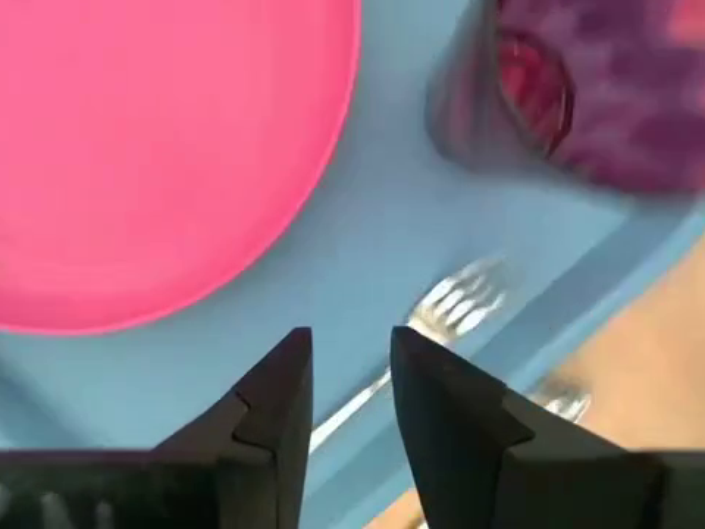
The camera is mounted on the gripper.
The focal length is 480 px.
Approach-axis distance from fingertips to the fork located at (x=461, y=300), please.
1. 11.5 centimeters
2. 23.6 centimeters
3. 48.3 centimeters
1.
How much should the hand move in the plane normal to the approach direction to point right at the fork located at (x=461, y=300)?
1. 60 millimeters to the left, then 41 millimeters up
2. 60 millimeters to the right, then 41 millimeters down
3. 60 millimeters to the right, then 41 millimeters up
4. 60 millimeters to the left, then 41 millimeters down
2.
